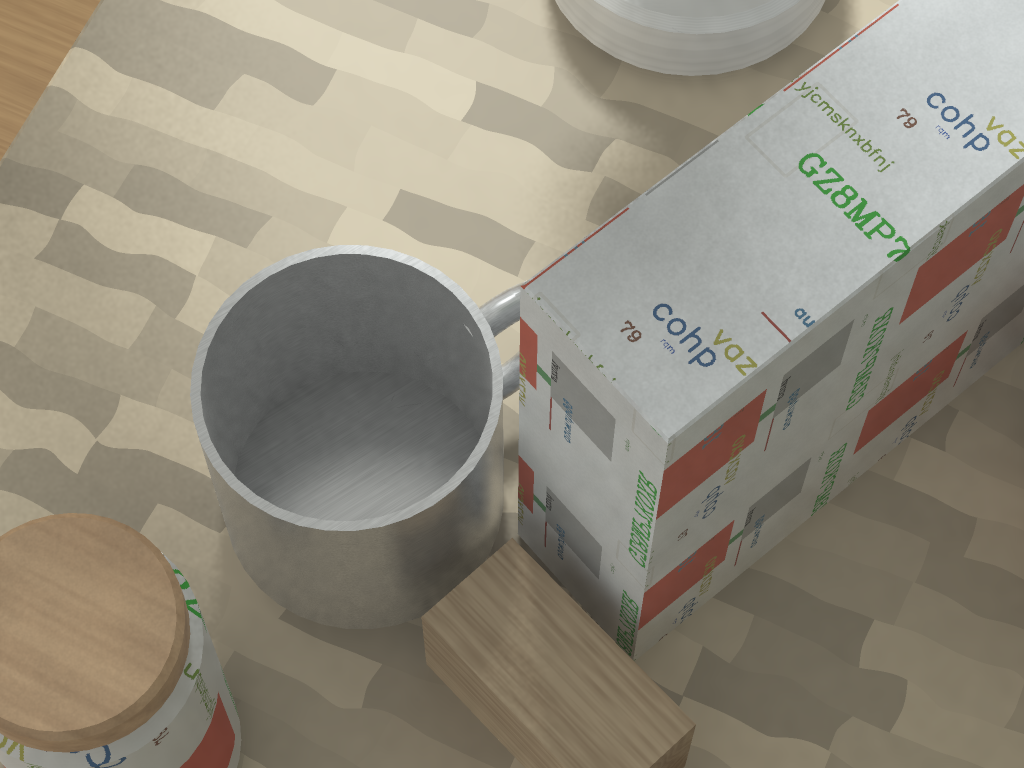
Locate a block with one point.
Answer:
(548, 673)

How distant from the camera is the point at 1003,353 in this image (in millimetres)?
785

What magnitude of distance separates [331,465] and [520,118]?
14.5cm

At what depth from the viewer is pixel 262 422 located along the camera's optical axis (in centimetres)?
77.8

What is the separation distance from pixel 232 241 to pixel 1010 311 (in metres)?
0.26

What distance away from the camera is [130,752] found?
0.63 metres

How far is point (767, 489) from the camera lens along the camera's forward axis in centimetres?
69.6

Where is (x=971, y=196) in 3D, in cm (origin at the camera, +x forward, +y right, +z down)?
(61.1, 11.7, -4.8)

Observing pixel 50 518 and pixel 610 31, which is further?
pixel 610 31

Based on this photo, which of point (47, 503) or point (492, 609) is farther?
point (47, 503)

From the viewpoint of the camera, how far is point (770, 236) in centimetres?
60.6

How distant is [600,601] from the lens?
0.73 m

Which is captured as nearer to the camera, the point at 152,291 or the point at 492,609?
the point at 492,609

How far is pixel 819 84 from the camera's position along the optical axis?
24.56 inches

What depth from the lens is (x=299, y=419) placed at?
2.555 ft

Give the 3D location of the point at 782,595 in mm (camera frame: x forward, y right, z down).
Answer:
(759, 86, 67)

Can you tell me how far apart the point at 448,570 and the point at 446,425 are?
63mm

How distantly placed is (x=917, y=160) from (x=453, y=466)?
0.712 feet
